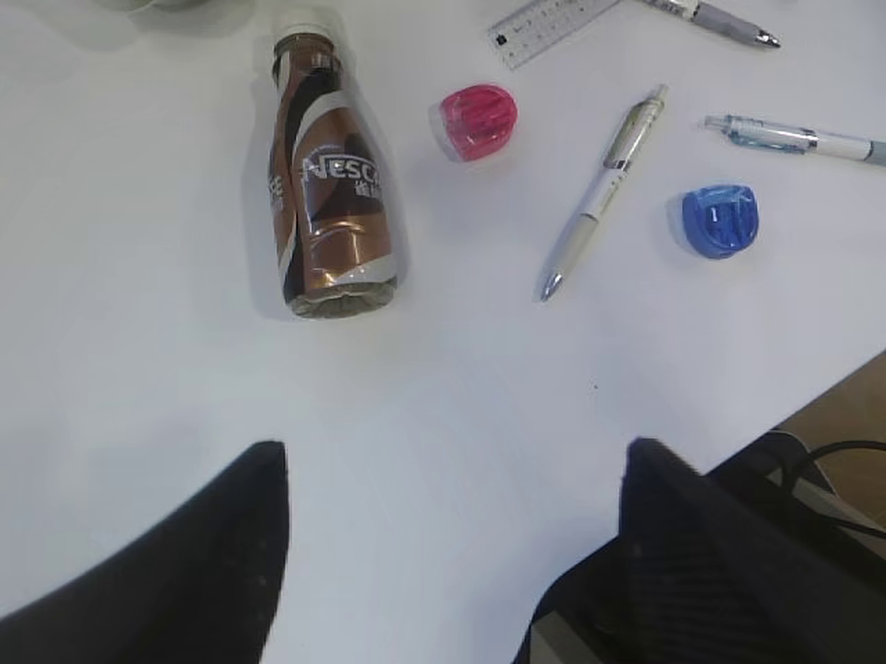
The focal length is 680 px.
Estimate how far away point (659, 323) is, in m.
0.383
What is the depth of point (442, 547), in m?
0.357
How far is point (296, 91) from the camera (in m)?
0.353
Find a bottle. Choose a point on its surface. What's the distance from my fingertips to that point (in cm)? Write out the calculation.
Where the fingertips would meet: at (456, 489), depth ~ 12.0 cm
Bottle: at (330, 220), depth ~ 32.8 cm
Forward = object depth - fingertip depth = 32.8 - 12.0 = 20.8 cm
Right of the fingertips ~ -5.7 cm
Down from the fingertips ~ -7.5 cm
Total distance = sqrt(forward**2 + right**2 + down**2) = sqrt(20.8**2 + (-5.7)**2 + (-7.5)**2) = 22.8 cm
